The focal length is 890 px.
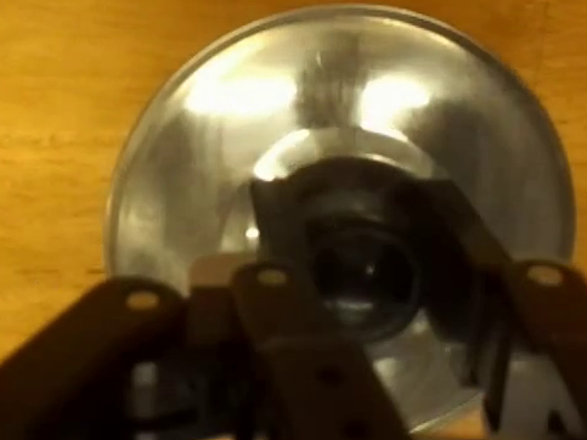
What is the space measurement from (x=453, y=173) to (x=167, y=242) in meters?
0.058

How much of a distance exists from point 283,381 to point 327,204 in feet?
0.233

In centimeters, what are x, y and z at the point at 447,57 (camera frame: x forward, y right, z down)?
(17.4, 3.0, -3.1)

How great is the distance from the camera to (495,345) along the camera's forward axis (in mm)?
136

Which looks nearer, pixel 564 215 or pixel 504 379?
pixel 504 379

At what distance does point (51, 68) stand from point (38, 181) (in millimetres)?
31

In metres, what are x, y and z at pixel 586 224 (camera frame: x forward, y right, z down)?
(0.249, 0.078, 0.001)

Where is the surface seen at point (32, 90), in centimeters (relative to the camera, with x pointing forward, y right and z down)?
(22.0, -6.7, -3.3)

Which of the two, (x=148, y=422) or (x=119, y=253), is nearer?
(x=148, y=422)

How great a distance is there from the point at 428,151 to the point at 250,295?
0.066 m

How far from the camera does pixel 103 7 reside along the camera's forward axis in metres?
0.214

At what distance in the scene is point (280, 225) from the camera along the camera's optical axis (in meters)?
0.148

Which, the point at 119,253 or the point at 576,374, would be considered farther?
the point at 119,253

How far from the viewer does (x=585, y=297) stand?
129mm

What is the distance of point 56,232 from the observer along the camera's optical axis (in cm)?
23.5

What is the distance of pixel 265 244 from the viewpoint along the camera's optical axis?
0.145 m

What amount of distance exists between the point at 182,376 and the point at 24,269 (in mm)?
133

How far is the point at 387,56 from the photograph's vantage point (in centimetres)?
17.2

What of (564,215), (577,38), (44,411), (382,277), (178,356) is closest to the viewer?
(44,411)

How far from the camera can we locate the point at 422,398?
0.191 metres

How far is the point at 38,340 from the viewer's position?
11.0 cm

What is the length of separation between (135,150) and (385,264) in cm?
5.3

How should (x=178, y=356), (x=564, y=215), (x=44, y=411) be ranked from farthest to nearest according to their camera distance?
(x=564, y=215) > (x=178, y=356) > (x=44, y=411)
